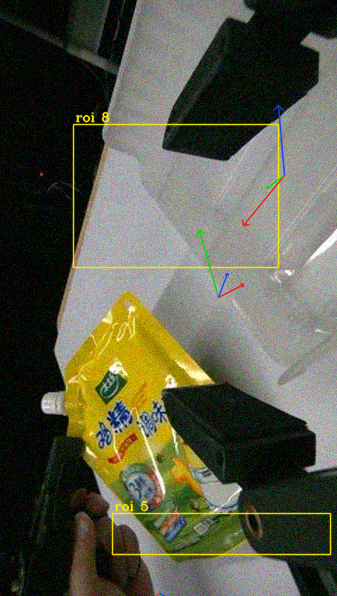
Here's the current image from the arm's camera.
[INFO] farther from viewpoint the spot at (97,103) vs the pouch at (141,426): spot at (97,103)
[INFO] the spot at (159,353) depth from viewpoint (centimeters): 24
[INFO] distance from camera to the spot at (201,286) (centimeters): 30
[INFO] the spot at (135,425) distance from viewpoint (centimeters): 26
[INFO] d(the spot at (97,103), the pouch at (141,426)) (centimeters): 199
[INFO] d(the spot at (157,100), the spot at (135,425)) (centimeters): 27
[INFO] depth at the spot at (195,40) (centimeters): 23
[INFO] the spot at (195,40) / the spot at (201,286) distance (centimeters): 20
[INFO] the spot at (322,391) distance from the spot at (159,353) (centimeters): 12
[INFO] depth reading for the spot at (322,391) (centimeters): 21
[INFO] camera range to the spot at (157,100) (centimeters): 25
